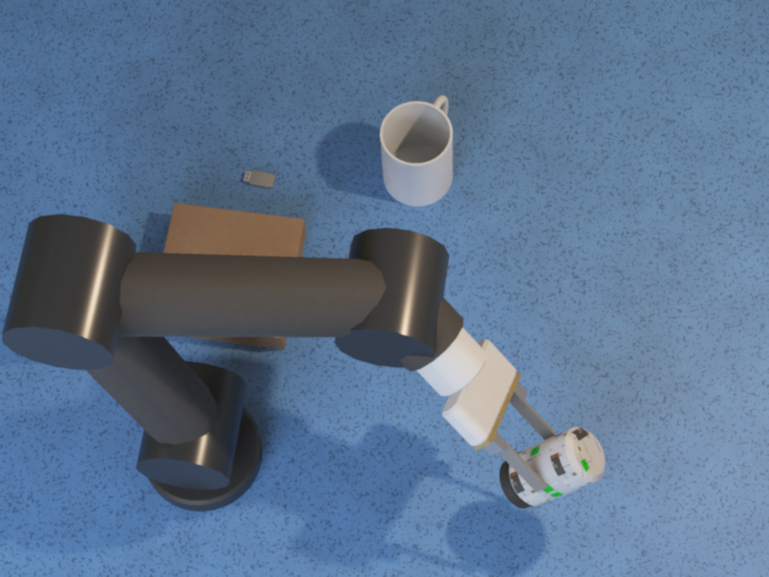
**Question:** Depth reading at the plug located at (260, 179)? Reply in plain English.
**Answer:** In this image, the depth of the plug located at (260, 179) is roughly 2.36 m.

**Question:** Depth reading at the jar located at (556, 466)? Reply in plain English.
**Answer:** In this image, the depth of the jar located at (556, 466) is roughly 2.03 m.

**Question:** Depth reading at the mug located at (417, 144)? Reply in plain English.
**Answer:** In this image, the depth of the mug located at (417, 144) is roughly 2.37 m.

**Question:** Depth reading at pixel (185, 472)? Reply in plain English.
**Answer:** In this image, the depth of pixel (185, 472) is roughly 2.10 m.

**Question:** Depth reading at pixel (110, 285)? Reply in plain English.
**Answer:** In this image, the depth of pixel (110, 285) is roughly 1.77 m.

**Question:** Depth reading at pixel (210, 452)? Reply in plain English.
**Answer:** In this image, the depth of pixel (210, 452) is roughly 2.07 m.

